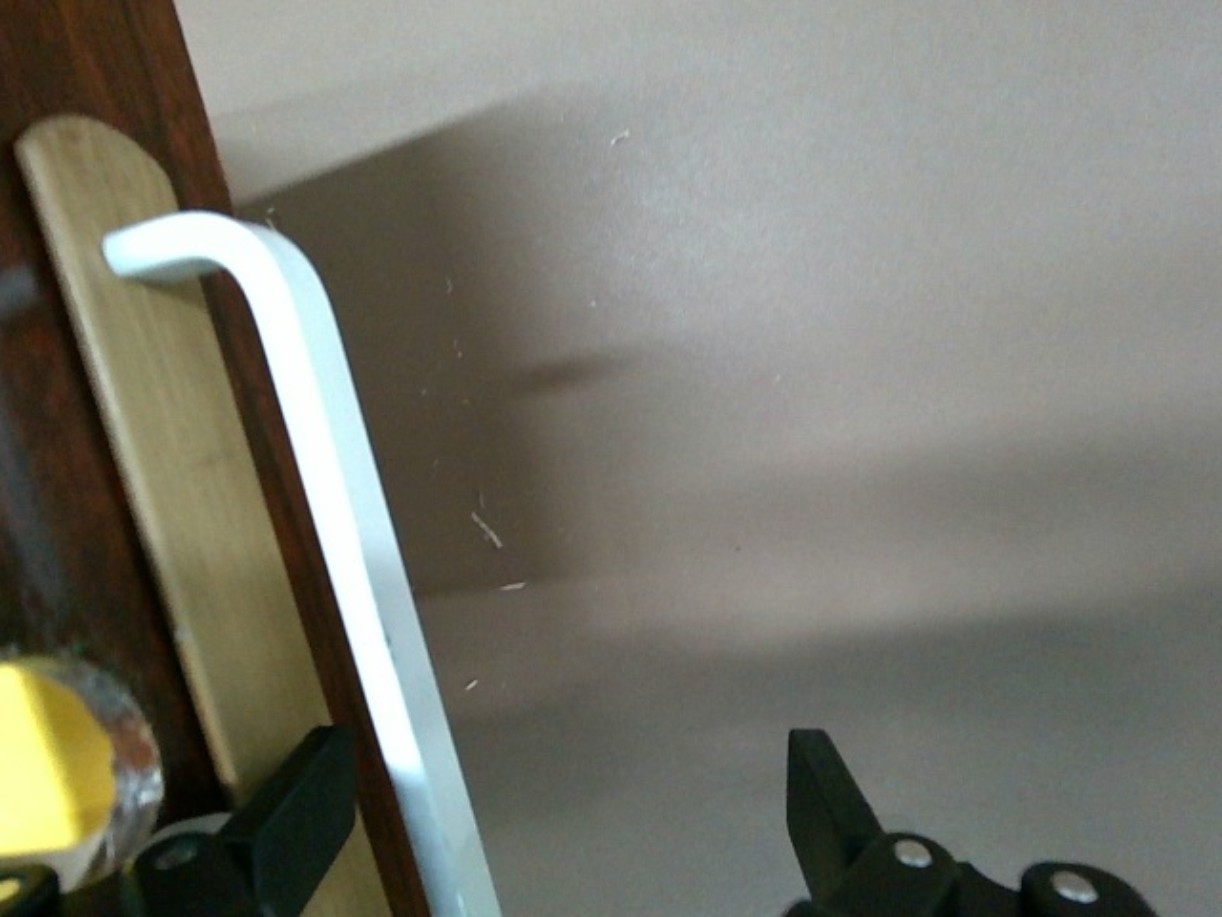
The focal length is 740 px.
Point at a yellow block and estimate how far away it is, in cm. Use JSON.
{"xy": [58, 778], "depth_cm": 11.6}
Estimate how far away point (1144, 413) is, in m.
0.223
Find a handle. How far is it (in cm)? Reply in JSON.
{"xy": [193, 243], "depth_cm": 12.7}
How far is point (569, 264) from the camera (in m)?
0.258
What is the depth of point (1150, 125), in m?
0.209
